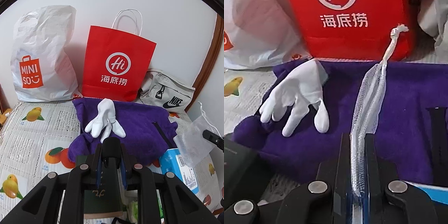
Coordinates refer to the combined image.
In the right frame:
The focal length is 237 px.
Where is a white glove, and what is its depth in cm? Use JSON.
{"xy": [299, 99], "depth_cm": 36.1}
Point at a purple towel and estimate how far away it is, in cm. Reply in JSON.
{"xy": [410, 103], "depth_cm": 35.6}
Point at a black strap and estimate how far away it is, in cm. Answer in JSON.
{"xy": [439, 145], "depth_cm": 28.6}
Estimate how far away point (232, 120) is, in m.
0.413
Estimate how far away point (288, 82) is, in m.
0.355
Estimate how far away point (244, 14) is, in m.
0.419
